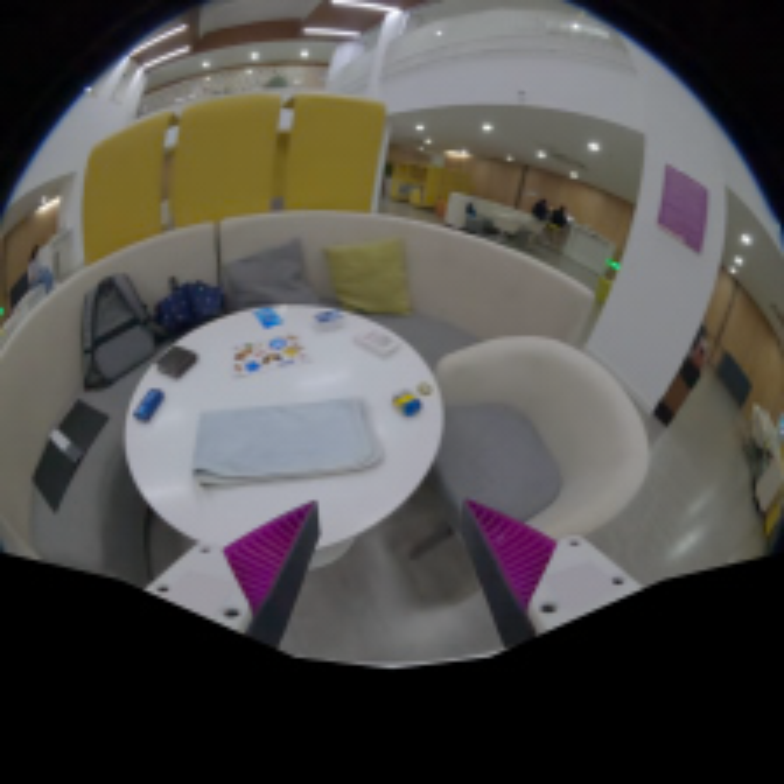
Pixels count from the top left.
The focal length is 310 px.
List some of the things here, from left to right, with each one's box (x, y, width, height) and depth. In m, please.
1. black wallet: [158, 346, 38, 32], 0.681 m
2. light blue folded towel: [192, 399, 190, 84], 0.611 m
3. gray pillow: [220, 238, 98, 74], 1.328 m
4. sticker sheet: [234, 336, 78, 42], 0.789 m
5. blue packet: [256, 308, 28, 21], 0.934 m
6. yellow-green pillow: [326, 238, 87, 77], 1.483 m
7. white box: [354, 329, 45, 28], 0.873 m
8. blue and yellow object: [392, 392, 32, 24], 0.693 m
9. white armchair: [434, 336, 214, 203], 0.803 m

